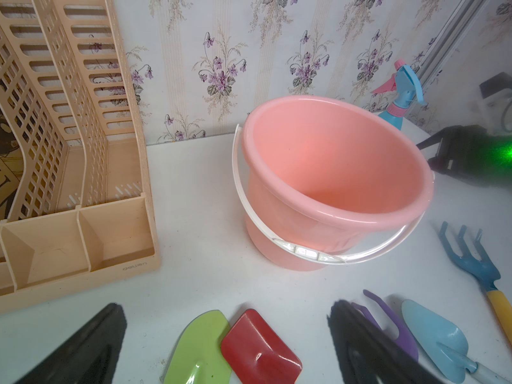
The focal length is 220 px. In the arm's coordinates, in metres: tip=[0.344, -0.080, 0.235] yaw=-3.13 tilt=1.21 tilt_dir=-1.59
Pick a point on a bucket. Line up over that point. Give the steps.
Bucket: pixel (334, 159)
Going straight down, the gripper lands at: (215, 367)
Offset right in the picture ≈ 0.185 m
Offset up in the picture ≈ 0.247 m
Picture right, in the arm's axes = (cos(yaw), sin(yaw)) = (cos(-3.13), sin(-3.13)) = (-1.000, -0.012)
Picture up, in the arm's axes = (-sin(yaw), cos(yaw)) = (0.012, -1.000)
Move = offset right × picture right + offset up × picture up = 0.185 × (-1.000, -0.012) + 0.247 × (0.012, -1.000) = (-0.182, -0.249) m
Target = tip + move = (0.344, -0.080) + (-0.182, -0.249) = (0.162, -0.329) m
Length of the move = √((-0.182)² + (-0.249)²) = 0.308 m
Lined up before moving (within 0.02 m)? 0.308 ≥ 0.02, so no
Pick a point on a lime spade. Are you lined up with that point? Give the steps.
Lime spade: pixel (201, 346)
Going straight down, the gripper lands at: (215, 367)
Offset right in the picture ≈ -0.018 m
Offset up in the picture ≈ 0.020 m
Picture right, in the arm's axes = (cos(yaw), sin(yaw)) = (cos(-3.13), sin(-3.13)) = (-1.000, -0.012)
Picture up, in the arm's axes = (-sin(yaw), cos(yaw)) = (0.012, -1.000)
Move = offset right × picture right + offset up × picture up = -0.018 × (-1.000, -0.012) + 0.020 × (0.012, -1.000) = (0.018, -0.020) m
Target = tip + move = (0.344, -0.080) + (0.018, -0.020) = (0.362, -0.100) m
Length of the move = √(0.018² + (-0.020)²) = 0.027 m
Lined up (within 0.02 m)? 0.027 ≥ 0.02, so no
